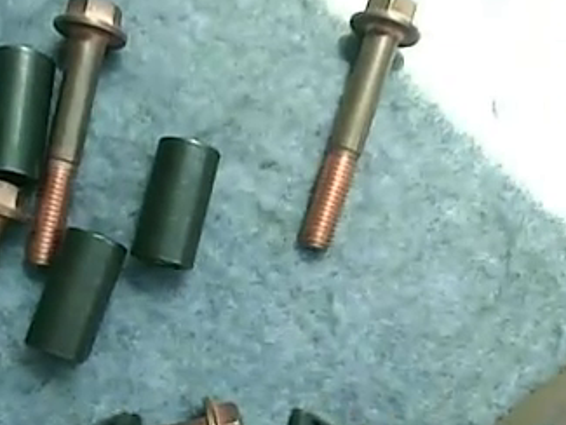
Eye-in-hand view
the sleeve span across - 0.7 inches
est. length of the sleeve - 1.3 inches
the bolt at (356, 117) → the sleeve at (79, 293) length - 3.6 inches
